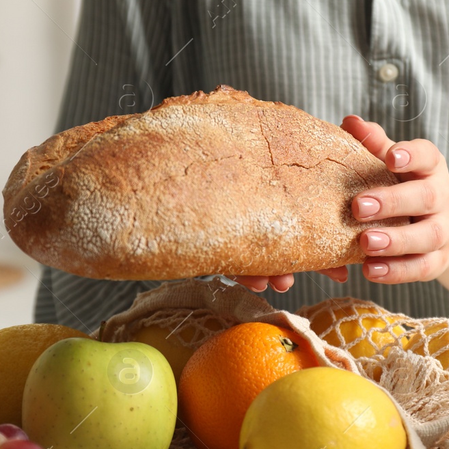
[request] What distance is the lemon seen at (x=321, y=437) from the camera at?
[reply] About 67.1 centimeters.
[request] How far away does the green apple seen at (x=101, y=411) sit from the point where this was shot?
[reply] About 70.0 centimeters.
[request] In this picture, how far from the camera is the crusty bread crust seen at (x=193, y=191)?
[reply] About 72.0 centimeters.
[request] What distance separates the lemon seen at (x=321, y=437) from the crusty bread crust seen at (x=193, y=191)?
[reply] About 14.7 centimeters.
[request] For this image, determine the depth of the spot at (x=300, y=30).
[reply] About 107.9 centimeters.
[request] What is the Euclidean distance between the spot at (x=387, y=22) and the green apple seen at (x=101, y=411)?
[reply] About 47.5 centimeters.
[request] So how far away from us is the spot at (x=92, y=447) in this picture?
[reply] About 70.0 centimeters.
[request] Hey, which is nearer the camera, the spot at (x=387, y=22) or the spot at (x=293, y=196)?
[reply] The spot at (x=293, y=196).
